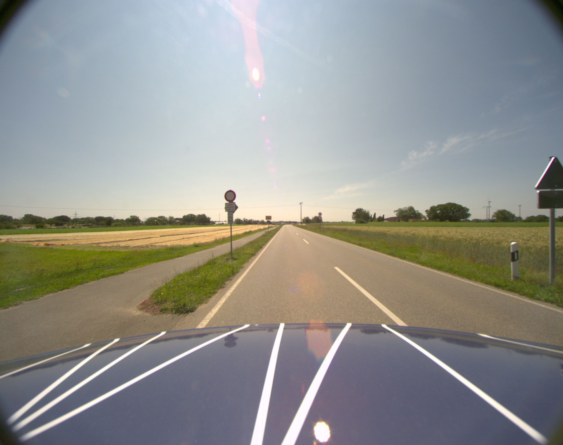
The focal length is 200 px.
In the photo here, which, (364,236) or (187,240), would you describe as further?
(187,240)

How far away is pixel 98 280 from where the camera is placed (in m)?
6.84

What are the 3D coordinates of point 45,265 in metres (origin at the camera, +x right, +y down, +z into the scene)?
(-19.41, 3.34, 16.16)

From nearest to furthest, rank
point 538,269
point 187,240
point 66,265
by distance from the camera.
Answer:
1. point 538,269
2. point 66,265
3. point 187,240

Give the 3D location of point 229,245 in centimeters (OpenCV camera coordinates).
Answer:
(-514, 201, 1916)

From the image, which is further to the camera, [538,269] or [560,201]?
[538,269]

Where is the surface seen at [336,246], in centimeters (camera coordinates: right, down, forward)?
(387, 152, 1406)

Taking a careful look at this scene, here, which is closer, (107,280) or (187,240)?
(107,280)

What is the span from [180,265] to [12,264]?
807 inches

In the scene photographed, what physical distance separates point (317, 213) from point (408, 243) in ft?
70.3

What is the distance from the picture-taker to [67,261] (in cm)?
1667

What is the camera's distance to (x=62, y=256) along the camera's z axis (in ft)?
59.8

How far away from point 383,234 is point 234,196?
12097 mm

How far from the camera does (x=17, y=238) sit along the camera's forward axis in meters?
46.0

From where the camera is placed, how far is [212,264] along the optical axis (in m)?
7.67

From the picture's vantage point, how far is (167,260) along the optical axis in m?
11.0

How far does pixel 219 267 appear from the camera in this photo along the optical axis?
7450mm

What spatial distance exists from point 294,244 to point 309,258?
597 centimetres

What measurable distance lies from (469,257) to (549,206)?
3931 mm

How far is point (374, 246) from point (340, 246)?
2.16 m

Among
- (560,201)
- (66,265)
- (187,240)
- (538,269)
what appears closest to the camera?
(560,201)

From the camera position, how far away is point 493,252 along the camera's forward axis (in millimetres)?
7868

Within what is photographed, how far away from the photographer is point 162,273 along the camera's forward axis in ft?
26.4
